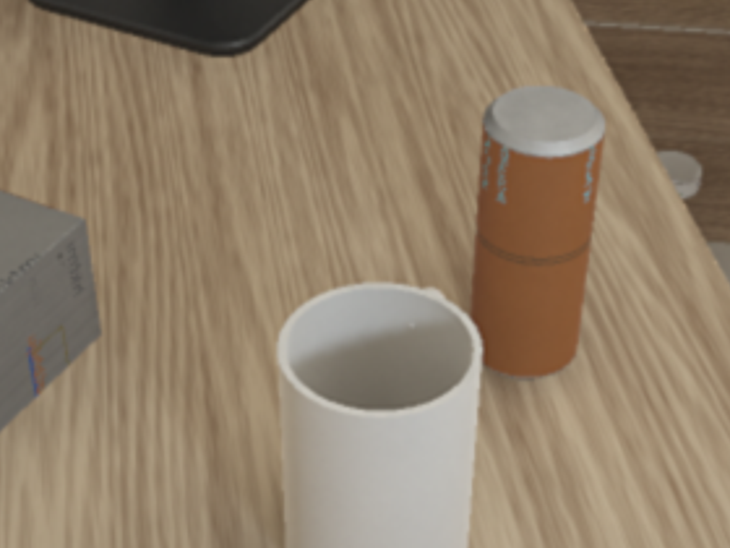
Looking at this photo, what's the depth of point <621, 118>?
35.7in.
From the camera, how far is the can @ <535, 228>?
26.2in.
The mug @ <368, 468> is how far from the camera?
22.3in.
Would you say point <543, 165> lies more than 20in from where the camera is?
Yes.
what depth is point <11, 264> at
26.7in.
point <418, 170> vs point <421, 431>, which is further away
Point <418, 170>.
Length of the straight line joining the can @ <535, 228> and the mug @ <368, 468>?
6.1in.
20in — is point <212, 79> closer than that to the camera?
No.
